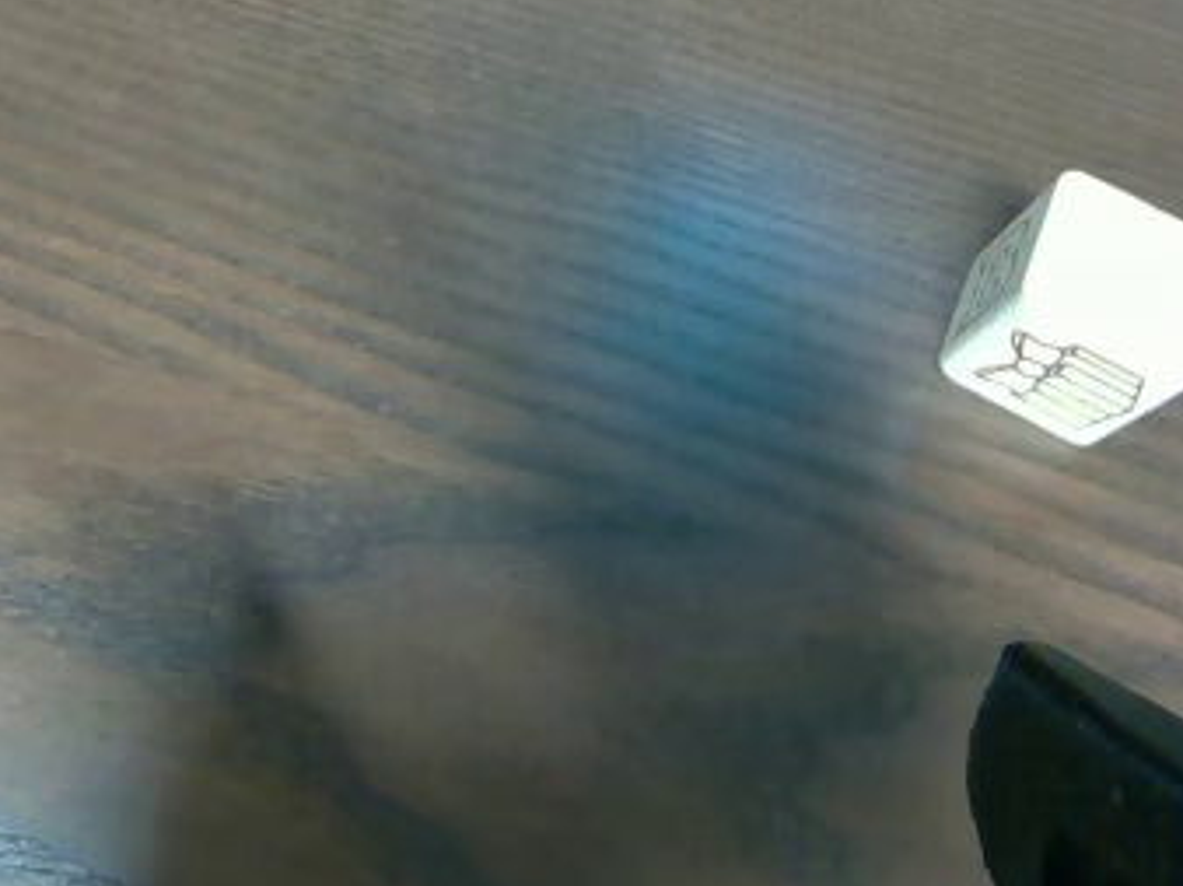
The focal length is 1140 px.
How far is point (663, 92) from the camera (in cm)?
22.9
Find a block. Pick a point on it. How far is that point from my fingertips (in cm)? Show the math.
Where the fingertips would meet: at (431, 698), depth ≈ 9.5 cm
Block: at (1083, 327), depth ≈ 18.0 cm
Ahead = object depth − fingertip depth = 18.0 − 9.5 = 8.5 cm
Right of the fingertips ≈ 10.3 cm
Down from the fingertips ≈ -2.9 cm
Total distance = √(ahead² + right² + down²) = √(8.5² + 10.3² + (-2.9)²) = 13.7 cm
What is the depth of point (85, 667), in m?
0.171
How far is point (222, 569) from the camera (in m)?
0.179
